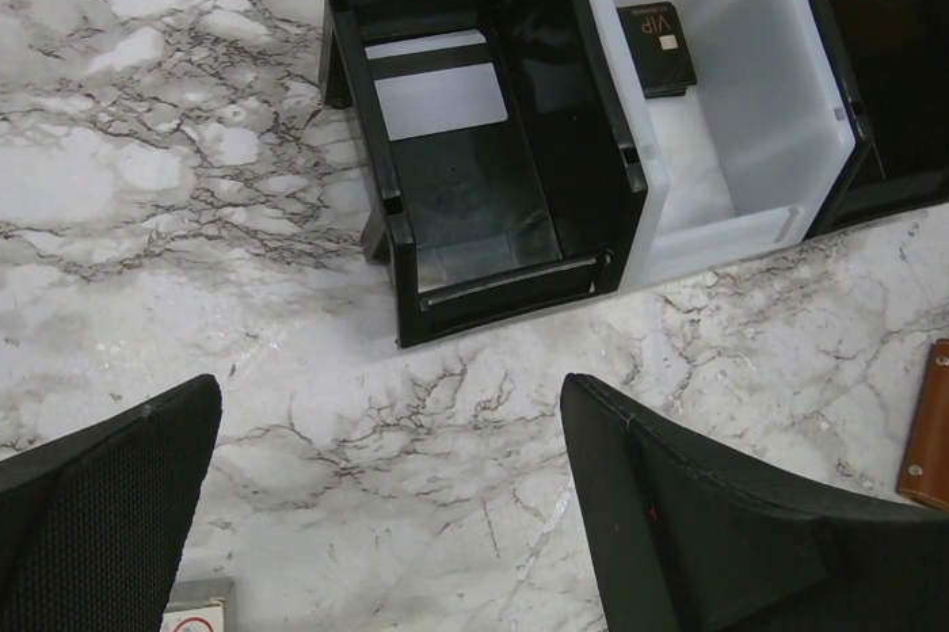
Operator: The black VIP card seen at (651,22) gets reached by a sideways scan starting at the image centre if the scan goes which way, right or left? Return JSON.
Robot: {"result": "right"}
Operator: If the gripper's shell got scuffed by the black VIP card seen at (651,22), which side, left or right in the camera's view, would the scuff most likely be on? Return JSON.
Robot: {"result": "right"}
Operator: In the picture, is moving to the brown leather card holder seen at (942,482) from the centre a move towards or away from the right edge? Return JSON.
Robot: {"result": "towards"}
